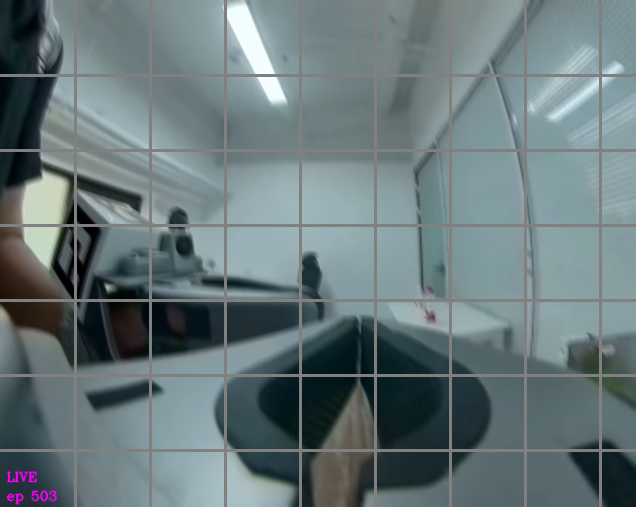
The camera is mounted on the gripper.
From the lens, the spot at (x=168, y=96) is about two hundred thirteen centimetres away.
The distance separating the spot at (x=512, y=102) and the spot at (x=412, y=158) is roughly two hundred nineteen centimetres.
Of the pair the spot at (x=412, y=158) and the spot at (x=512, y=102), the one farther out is the spot at (x=412, y=158).
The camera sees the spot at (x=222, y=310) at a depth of twelve centimetres.
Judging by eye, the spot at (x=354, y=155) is three hundred centimetres from the camera.
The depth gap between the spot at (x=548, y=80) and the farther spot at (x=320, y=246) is two hundred sixty-one centimetres.
